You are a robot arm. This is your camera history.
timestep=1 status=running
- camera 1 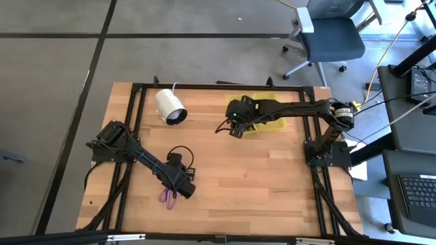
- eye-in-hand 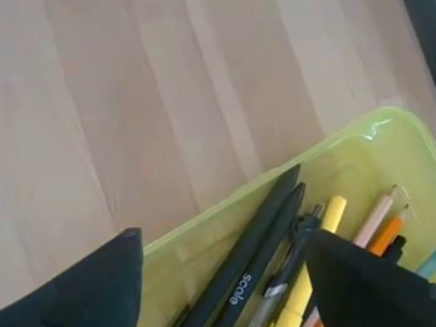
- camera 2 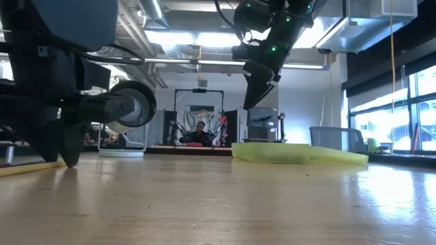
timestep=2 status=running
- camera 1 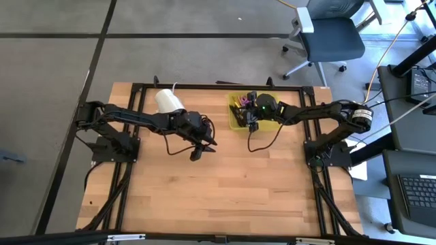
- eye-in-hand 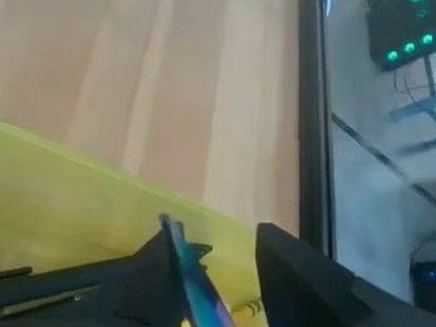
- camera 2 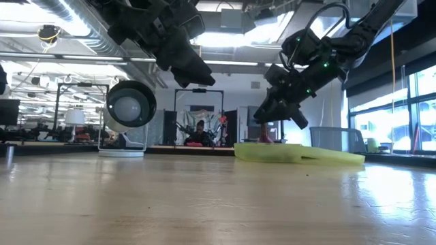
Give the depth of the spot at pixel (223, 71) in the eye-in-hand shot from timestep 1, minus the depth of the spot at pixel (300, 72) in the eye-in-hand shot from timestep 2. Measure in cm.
-15.0 cm

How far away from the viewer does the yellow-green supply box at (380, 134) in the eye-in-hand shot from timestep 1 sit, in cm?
About 26.9 cm

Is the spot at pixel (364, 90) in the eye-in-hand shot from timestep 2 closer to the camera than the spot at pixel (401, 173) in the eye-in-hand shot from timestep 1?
No

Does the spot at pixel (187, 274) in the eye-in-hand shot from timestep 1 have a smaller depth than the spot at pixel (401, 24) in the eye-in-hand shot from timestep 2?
Yes

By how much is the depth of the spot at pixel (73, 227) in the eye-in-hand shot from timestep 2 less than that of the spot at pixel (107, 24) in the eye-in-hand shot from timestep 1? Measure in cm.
4.3 cm

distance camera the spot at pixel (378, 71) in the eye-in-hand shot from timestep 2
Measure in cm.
About 307.0 cm

